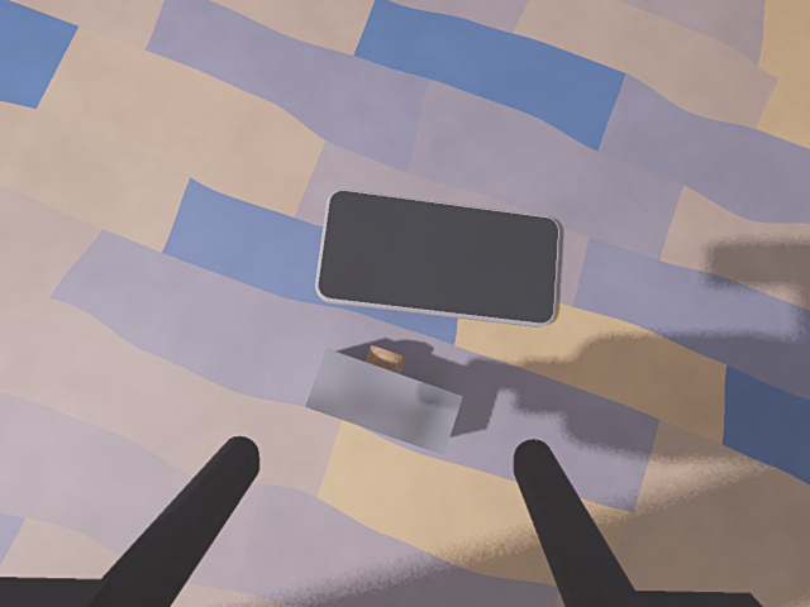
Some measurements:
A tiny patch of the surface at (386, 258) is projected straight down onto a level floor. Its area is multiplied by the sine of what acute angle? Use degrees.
90°.
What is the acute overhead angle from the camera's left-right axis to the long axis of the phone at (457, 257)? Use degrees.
6°.
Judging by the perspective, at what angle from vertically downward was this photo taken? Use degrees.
9°.
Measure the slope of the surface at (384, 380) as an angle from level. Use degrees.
0°.
